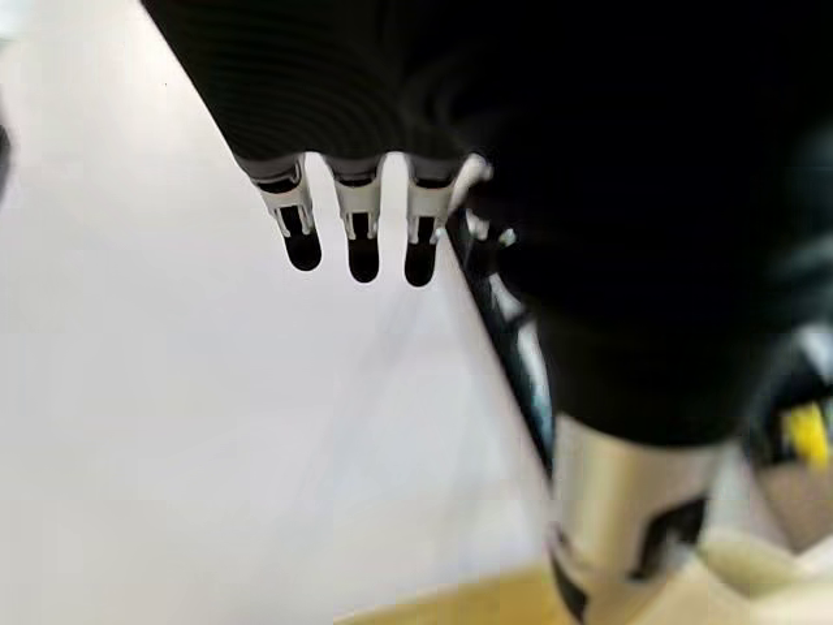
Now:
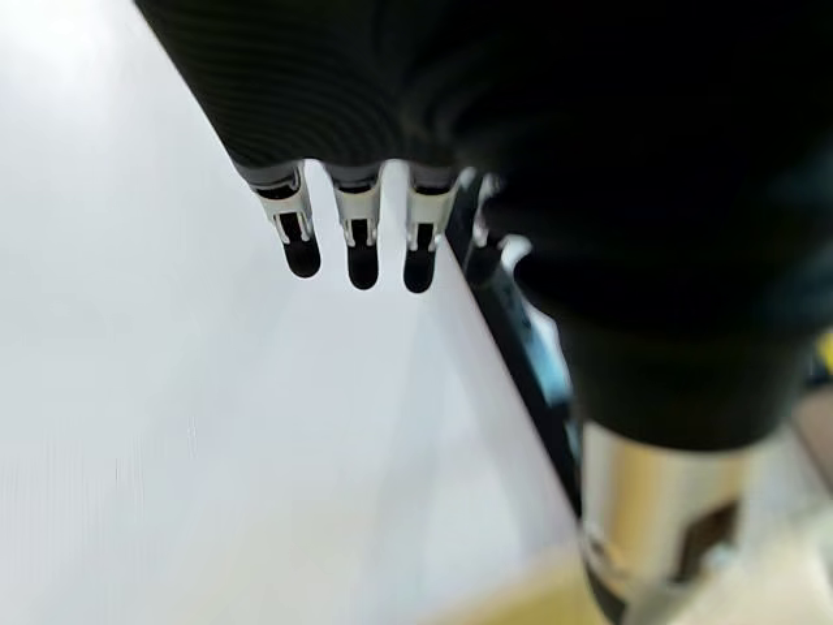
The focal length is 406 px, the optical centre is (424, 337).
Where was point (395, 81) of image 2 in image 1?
on the gripper
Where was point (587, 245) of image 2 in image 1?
on the gripper
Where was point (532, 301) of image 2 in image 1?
on the gripper
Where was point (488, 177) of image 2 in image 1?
on the gripper
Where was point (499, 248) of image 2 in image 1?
on the gripper
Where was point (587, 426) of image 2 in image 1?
on the gripper
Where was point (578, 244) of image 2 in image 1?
on the gripper
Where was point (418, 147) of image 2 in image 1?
on the gripper
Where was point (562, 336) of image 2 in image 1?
on the gripper
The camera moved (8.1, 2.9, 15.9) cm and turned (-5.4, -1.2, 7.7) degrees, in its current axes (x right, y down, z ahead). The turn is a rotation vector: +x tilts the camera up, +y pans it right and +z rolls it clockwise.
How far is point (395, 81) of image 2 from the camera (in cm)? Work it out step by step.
In image 1: it moves with the camera, so can't triangulate
Depth: about 5.5 cm
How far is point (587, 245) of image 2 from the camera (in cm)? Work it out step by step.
In image 1: it moves with the camera, so can't triangulate
Depth: about 5.5 cm
